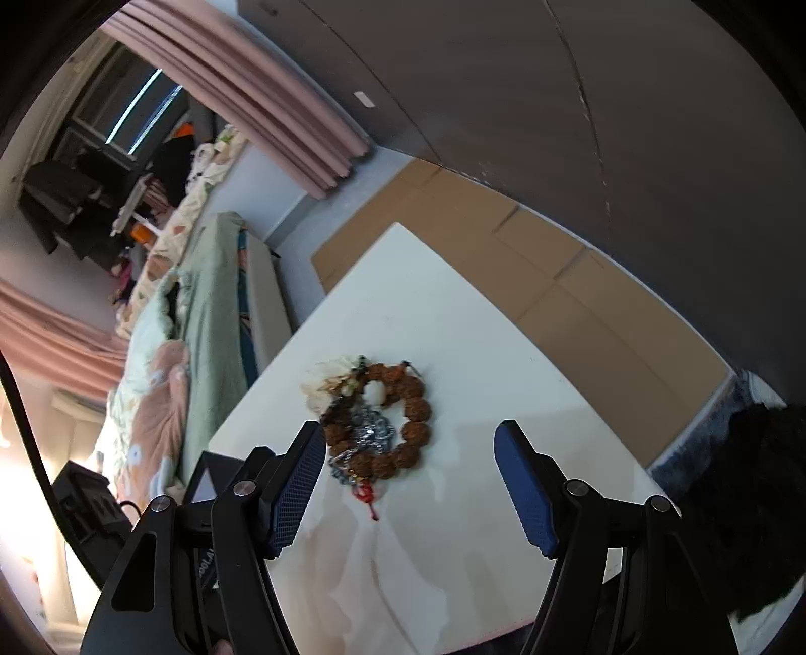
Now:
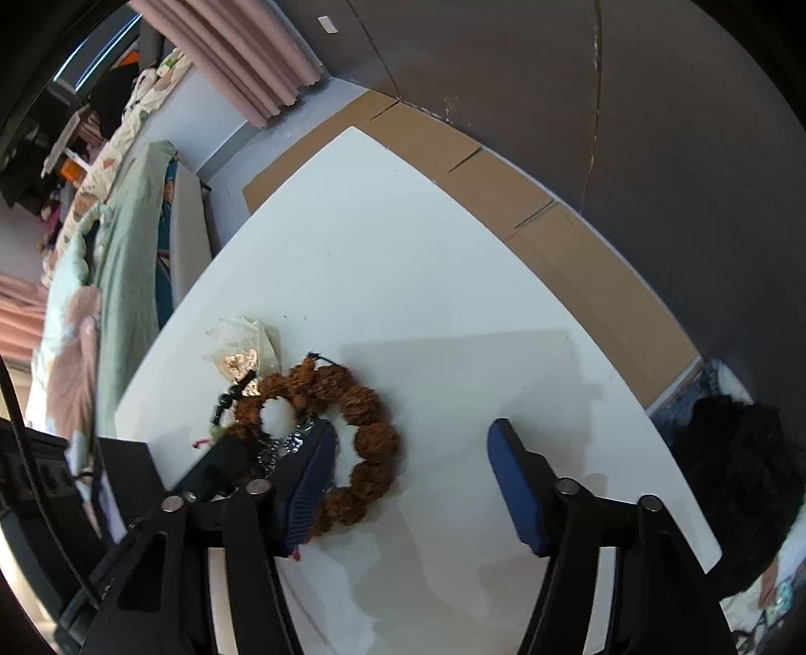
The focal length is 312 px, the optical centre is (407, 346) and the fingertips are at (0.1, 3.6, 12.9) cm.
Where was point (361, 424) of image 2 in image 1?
[410, 420]
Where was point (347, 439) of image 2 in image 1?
[399, 426]
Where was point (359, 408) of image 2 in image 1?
[412, 411]
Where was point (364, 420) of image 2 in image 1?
[413, 419]
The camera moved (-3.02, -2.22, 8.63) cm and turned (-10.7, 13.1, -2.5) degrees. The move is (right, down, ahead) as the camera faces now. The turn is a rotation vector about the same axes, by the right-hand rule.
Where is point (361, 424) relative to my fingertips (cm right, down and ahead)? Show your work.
Same point in image 1: (410, 420)
Lens distortion: small
Corrected for the turn = (410, 420) rotated by (10.7, -13.1, 2.5) degrees = (336, 360)
Shift in y = 360 − 424 = -64 px
Pixels from centre = 360 − 346 = 14 px
Depth = (focal length × move down − pixels from centre × move ahead) / shift = (312 × (-2.22) − 14 × 8.63) / (-64) = (-692.64 − 120.82) / (-64) = -813.46 / (-64) = 12.7 cm
Right of the camera ≈ -2.0 cm
Down from the camera ≈ 3.3 cm
From the fingertips = (right, down, depth) − fingertips = (-2.0, 3.3, 12.7) − (0.1, 3.6, 12.9) = (-2.1, -0.3, -0.2) cm
If I closed now, would that point be between the fingertips? maybe
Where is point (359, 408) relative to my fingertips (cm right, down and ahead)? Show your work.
Same point in image 1: (412, 411)
Lens distortion: small
Corrected for the turn = (412, 411) rotated by (10.7, -13.1, 2.5) degrees = (339, 351)
Shift in y = 351 − 408 = -57 px
Pixels from centre = 351 − 346 = 5 px
Depth = (focal length × move down − pixels from centre × move ahead) / shift = (312 × (-2.22) − 5 × 8.63) / (-57) = (-692.64 − 43.15) / (-57) = -735.79 / (-57) = 12.9 cm
Right of the camera = (x − centre x) × depth / focal length = (359 − 407) × 12.9 / 312 = -2.0 cm
Down from the camera = (y − centre y) × depth / focal length = (408 − 346) × 12.9 / 312 = 2.6 cm
From the fingertips = (right, down, depth) − fingertips = (-2.0, 2.6, 12.9) − (0.1, 3.6, 12.9) = (-2.1, -1.0, 0.0) cm
If I closed now, would that point be between the fingertips? maybe
